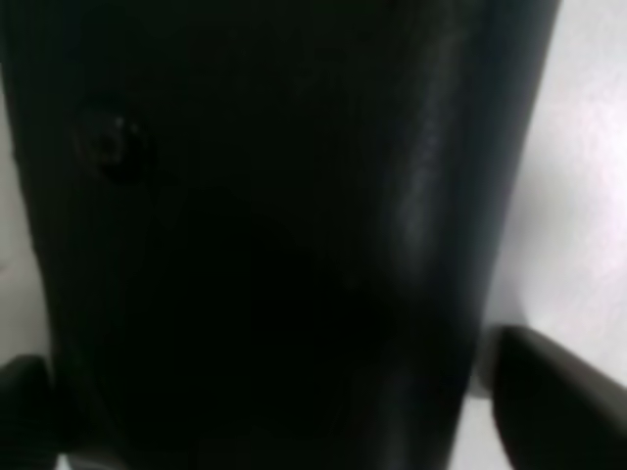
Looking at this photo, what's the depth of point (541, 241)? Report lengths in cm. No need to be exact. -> ~11 cm
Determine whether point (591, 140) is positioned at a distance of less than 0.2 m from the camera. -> yep
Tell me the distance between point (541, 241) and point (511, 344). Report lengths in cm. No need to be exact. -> ~2 cm
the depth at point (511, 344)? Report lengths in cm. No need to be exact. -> ~11 cm
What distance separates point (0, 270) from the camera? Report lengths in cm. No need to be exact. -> ~11 cm
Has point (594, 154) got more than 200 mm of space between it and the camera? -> nope
